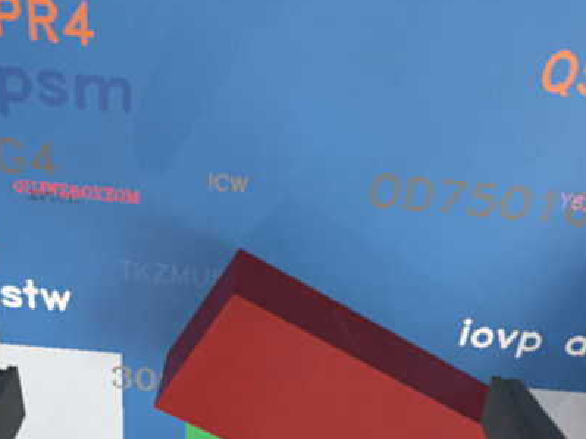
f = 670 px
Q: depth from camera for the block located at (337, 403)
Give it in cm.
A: Approximately 17.9 cm
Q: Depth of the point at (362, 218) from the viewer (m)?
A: Approximately 0.183 m
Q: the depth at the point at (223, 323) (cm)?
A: Approximately 16.8 cm
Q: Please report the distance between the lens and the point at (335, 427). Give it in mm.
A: Approximately 183 mm
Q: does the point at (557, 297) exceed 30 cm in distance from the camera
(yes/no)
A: No
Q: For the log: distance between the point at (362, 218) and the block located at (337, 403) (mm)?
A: Approximately 51 mm
